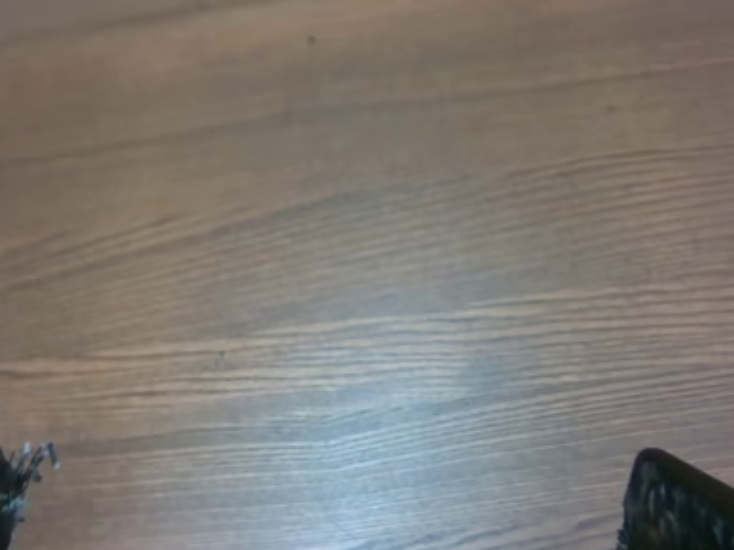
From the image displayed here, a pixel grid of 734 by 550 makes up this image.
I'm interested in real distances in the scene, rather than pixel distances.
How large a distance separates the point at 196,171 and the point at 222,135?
4.5cm

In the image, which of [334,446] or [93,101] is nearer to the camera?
[334,446]

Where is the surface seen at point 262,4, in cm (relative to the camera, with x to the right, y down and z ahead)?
(-11.3, -29.2, 64.6)

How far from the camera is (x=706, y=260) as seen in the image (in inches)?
19.97

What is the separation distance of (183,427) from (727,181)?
49.4cm

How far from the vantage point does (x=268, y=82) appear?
0.603 m

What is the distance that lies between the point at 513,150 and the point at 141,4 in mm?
421

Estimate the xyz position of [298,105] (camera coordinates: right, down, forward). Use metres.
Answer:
(-0.067, -0.165, 0.590)

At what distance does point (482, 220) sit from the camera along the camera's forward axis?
530mm

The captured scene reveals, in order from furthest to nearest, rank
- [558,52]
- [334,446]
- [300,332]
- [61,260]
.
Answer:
[558,52]
[61,260]
[300,332]
[334,446]

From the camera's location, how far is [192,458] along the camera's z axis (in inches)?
18.18

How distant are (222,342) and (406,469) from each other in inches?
6.89

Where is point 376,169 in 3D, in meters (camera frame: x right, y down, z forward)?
(0.008, -0.095, 0.556)

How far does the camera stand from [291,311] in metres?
0.505

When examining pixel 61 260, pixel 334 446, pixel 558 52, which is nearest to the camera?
pixel 334 446

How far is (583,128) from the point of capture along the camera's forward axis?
1.849 ft

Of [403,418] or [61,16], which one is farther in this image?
[61,16]

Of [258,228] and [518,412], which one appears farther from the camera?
[258,228]

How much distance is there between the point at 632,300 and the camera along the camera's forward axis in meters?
0.497

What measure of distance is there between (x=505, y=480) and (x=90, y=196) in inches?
17.08

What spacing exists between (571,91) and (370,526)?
0.420 meters

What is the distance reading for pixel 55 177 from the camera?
0.570 metres

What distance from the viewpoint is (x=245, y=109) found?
591 millimetres
